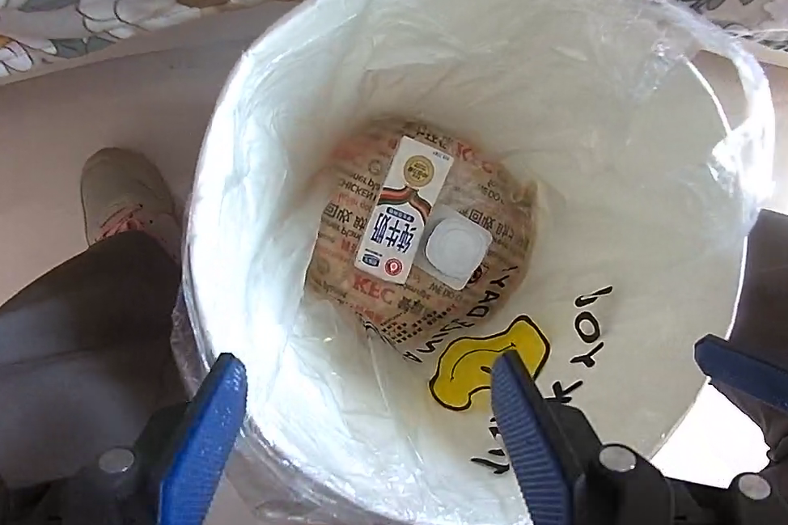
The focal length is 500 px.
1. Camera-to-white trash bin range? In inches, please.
7.9
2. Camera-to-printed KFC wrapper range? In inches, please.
16.7
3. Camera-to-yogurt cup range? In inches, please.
16.4
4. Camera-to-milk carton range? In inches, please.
16.5
